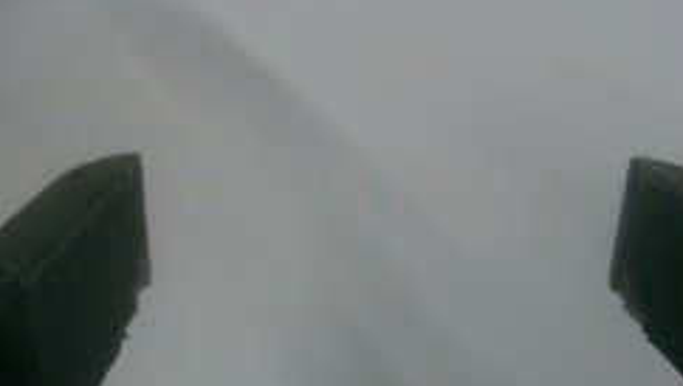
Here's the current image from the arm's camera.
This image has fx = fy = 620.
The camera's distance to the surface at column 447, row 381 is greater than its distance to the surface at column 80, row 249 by 97 mm.
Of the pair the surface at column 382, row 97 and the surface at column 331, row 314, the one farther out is the surface at column 382, row 97.
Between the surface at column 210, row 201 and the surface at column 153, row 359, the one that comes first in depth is the surface at column 153, row 359.
